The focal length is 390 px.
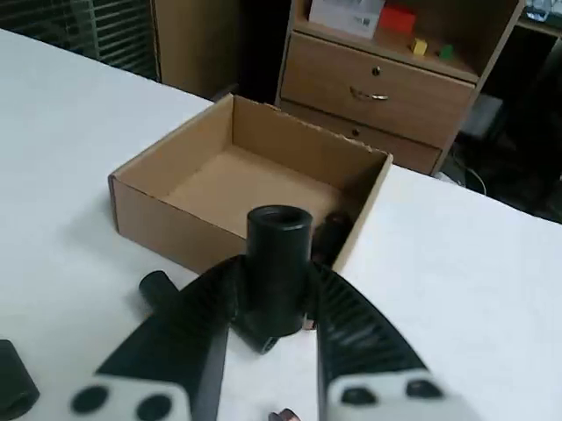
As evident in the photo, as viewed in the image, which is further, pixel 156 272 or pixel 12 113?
pixel 12 113

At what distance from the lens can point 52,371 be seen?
0.648 feet

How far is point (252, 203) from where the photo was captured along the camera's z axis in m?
0.316

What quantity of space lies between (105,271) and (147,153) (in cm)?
8.2

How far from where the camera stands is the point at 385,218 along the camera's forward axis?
33.3 centimetres

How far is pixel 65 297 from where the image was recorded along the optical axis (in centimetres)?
22.7

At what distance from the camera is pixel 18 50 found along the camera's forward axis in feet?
1.317

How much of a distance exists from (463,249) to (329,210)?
113 mm

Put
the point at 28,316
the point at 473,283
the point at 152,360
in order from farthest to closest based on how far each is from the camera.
the point at 473,283 > the point at 28,316 > the point at 152,360

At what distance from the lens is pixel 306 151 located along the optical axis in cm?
35.0

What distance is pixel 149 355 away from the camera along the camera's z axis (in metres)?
0.088

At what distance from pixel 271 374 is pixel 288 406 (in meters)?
0.018

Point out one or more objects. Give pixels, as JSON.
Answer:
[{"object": "black sleeve", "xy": [278, 238]}]

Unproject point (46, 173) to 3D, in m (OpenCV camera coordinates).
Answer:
(-0.176, -0.027, 0.290)

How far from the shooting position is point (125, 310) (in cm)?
22.9

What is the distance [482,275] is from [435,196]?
0.091m

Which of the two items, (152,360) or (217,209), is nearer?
(152,360)

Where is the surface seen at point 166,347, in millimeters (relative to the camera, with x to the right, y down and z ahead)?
(-28, 31, 91)
